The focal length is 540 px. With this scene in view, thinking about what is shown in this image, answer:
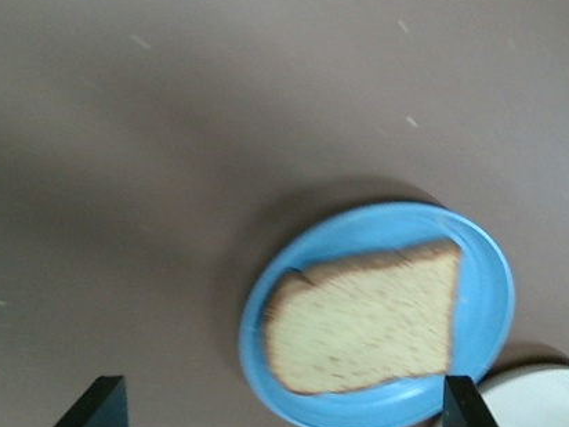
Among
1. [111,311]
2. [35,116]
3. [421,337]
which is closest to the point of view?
[35,116]

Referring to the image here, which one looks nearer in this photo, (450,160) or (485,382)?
(450,160)

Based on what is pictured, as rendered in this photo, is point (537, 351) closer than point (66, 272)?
No

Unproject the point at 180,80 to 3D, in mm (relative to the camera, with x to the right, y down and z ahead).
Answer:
(-60, -76, 308)

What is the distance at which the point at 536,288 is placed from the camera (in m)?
0.424

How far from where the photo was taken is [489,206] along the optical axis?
15.02 inches

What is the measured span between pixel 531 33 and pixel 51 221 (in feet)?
1.056

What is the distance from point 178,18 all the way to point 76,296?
19.1 centimetres

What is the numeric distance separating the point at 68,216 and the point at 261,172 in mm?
121

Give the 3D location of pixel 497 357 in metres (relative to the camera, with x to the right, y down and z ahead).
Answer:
(0.183, 0.123, 0.452)

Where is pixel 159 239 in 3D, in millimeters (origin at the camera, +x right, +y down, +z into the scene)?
(-80, 16, 352)

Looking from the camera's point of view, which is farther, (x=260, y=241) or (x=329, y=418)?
(x=329, y=418)

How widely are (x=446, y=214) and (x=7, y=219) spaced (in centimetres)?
27.3

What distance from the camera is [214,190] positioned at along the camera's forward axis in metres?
0.342

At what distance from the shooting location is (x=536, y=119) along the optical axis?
0.355 metres

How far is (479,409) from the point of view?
0.417 feet

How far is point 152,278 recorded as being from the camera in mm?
364

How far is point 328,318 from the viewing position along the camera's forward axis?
37.0 centimetres

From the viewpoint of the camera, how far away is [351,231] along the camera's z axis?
14.14 inches

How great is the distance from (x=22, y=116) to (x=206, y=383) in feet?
0.748

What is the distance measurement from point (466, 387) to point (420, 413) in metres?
0.322

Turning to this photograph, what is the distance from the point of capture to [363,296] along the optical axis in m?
0.367

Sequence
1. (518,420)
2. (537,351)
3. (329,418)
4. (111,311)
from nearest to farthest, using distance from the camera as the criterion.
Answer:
(111,311) → (329,418) → (537,351) → (518,420)
